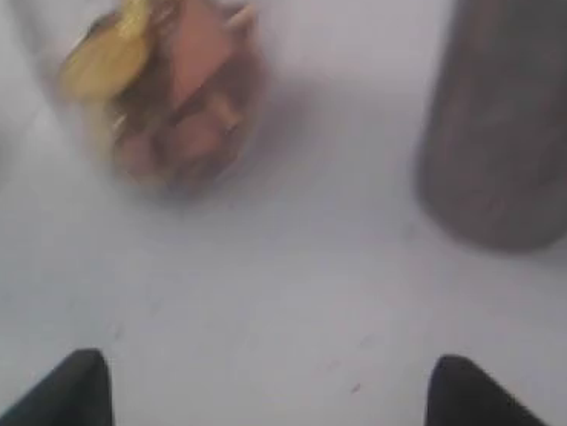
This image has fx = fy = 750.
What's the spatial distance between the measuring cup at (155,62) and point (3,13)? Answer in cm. It comes to 14.4 centimeters.
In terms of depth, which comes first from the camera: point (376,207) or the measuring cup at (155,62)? The measuring cup at (155,62) is nearer the lens.
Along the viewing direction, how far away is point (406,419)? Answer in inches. That's 9.5 inches.
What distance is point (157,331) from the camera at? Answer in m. 0.258 meters, roughly.
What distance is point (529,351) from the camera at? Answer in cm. Around 25.2 centimeters.
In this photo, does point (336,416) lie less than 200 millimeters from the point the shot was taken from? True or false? false
